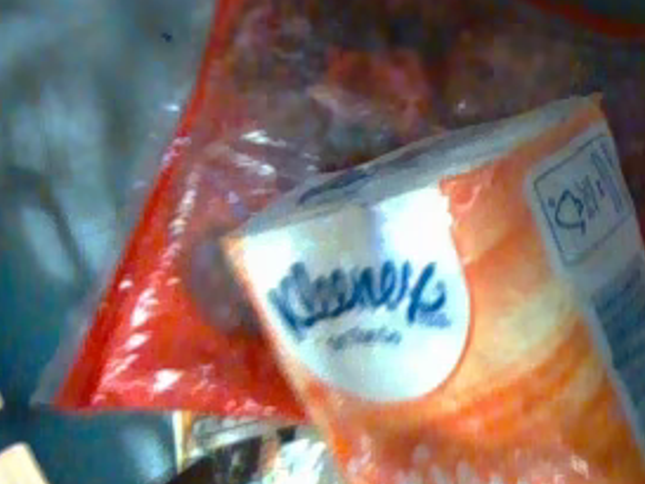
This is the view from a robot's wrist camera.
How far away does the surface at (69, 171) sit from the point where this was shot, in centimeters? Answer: 20.9 cm
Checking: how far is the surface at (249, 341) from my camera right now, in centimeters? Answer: 15.0 cm
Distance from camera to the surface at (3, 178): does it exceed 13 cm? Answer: yes
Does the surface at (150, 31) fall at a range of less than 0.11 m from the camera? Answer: no
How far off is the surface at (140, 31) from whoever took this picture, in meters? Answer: 0.191 m
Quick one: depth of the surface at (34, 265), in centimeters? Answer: 21.4 cm
